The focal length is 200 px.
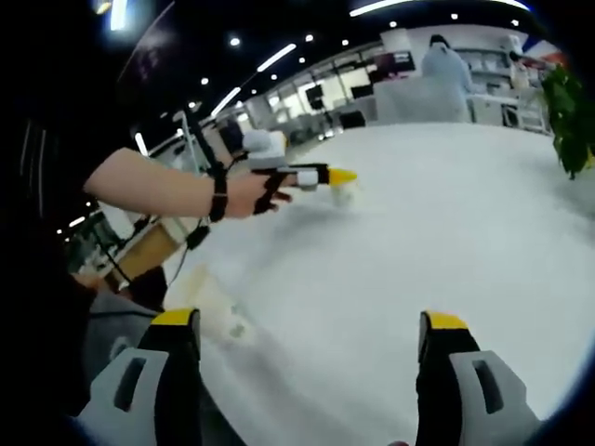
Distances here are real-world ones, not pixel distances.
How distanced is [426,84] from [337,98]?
15.917ft

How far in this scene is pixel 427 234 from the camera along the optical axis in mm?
253

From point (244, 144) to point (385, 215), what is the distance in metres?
0.267

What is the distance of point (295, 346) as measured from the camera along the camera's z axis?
0.196 meters

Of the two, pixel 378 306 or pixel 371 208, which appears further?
pixel 371 208

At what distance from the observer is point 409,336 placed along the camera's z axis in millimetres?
156

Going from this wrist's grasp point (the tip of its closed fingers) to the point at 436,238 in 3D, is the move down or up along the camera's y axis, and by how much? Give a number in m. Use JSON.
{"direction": "up", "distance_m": 0.038}

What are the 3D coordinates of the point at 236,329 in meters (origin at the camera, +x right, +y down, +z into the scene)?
(-0.082, 0.119, 0.195)

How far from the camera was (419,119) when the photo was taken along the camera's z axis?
2.615ft

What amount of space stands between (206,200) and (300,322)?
9.16 inches

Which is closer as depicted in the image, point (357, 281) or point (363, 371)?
point (363, 371)

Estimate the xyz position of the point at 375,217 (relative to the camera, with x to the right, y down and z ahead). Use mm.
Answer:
(118, -15, 333)

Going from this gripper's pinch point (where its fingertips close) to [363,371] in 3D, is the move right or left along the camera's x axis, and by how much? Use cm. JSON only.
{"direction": "right", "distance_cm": 4.2}

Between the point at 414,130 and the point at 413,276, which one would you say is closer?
the point at 413,276

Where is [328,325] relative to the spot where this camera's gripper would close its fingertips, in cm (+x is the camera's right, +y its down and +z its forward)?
(1.2, 5.8, 7.7)

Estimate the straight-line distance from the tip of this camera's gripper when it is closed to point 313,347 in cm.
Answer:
9.8

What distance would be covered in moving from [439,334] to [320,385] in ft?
0.464

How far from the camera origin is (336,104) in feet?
15.444

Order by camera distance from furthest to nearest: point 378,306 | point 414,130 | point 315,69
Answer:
point 315,69
point 414,130
point 378,306

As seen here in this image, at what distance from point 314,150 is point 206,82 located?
14.437 ft

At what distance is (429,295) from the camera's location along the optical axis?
0.183 metres

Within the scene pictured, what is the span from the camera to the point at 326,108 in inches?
187.94

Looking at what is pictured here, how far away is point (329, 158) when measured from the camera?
72.2 cm

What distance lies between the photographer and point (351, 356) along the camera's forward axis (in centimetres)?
16.4

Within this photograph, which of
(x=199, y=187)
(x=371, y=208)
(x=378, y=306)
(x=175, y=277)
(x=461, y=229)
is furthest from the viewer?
(x=175, y=277)

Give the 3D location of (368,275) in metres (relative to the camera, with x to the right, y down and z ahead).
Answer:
(0.078, 0.064, 0.242)

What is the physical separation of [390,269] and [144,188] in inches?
14.63
